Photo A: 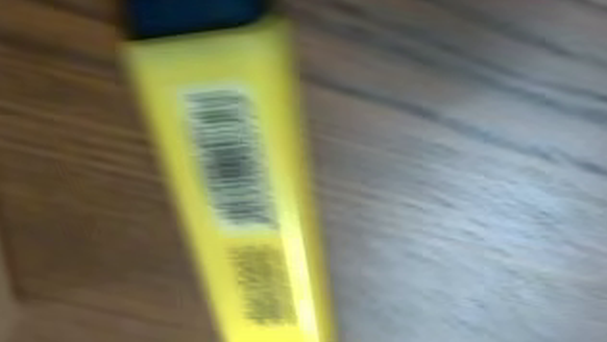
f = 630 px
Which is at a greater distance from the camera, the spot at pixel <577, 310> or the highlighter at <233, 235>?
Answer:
the spot at pixel <577, 310>
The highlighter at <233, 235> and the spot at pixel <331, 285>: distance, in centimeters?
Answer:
3.7 centimeters
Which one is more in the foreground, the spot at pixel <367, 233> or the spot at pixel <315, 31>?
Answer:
the spot at pixel <315, 31>
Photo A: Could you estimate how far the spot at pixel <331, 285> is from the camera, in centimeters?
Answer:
14.4 centimeters
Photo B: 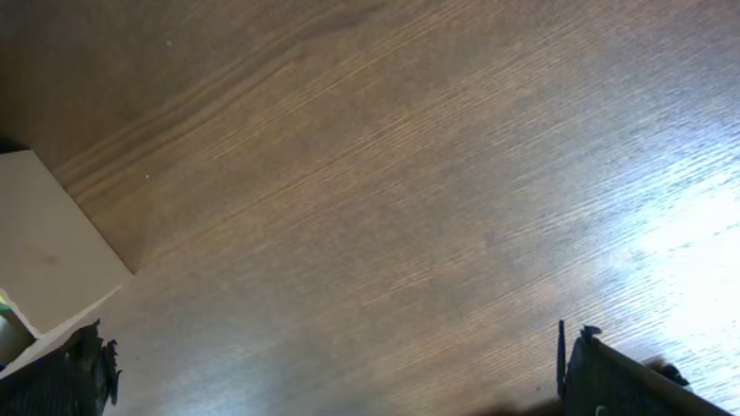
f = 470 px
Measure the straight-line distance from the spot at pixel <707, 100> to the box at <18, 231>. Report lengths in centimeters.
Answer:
46.5 centimeters
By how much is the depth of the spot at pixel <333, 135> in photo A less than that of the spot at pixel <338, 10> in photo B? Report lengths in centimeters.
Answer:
19.1 centimeters
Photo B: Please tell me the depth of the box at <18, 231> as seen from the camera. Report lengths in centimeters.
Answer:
31.0 centimeters
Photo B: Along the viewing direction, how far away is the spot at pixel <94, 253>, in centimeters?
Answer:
35.8 centimeters
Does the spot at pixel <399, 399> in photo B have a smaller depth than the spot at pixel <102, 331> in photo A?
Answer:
no
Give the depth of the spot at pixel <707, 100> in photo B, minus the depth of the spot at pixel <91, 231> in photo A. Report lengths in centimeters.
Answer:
16.7 centimeters
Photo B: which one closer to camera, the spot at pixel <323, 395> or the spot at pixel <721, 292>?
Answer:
the spot at pixel <721, 292>
